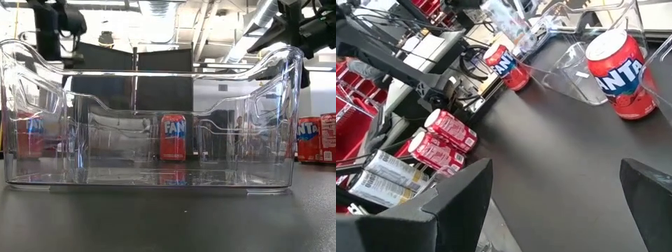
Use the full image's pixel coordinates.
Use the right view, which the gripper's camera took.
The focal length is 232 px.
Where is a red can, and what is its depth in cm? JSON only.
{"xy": [620, 68], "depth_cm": 27.9}
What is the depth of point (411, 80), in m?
0.597
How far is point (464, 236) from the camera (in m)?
0.075
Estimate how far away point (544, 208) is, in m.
0.355
